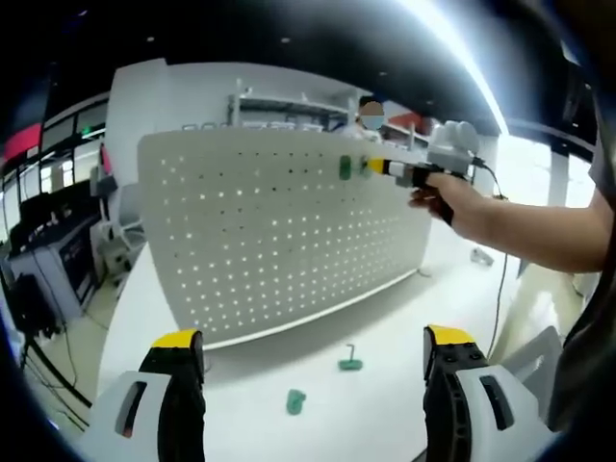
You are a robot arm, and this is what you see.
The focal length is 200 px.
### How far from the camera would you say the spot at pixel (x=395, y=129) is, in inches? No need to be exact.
118 inches

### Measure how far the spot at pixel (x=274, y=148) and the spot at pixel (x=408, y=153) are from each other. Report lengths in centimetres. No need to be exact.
33 centimetres

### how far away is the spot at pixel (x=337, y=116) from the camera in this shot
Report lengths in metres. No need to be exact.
2.74 metres

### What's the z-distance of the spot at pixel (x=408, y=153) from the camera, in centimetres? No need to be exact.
42 centimetres

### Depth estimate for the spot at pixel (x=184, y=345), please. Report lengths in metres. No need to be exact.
0.08 metres

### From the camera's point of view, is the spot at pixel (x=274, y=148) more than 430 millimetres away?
Nope

